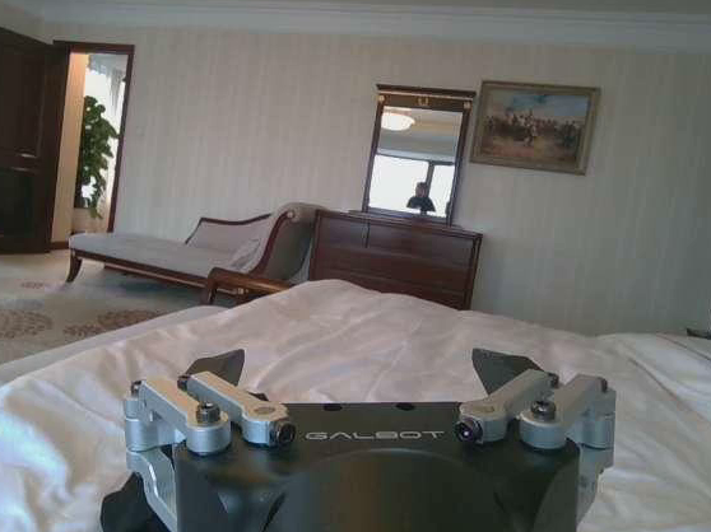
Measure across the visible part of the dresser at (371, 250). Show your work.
Actual size: about 109.0 cm
Endpoints: (315, 239), (476, 271)
Size in pixels = sqrt((476 - 315)^2 + (271 - 239)^2) = 164 px
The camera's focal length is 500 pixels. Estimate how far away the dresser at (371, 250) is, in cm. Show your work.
Depth = focal length * actual size / size in pixels = 500 * 109.0 / 164 = 332.3 cm
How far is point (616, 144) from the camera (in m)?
3.314
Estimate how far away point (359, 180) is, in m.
3.815
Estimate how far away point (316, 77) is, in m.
3.875
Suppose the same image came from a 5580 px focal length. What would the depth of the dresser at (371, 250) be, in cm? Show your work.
Depth = focal length * actual size / size in pixels = 5580 * 109.0 / 164 = 3708.7 cm
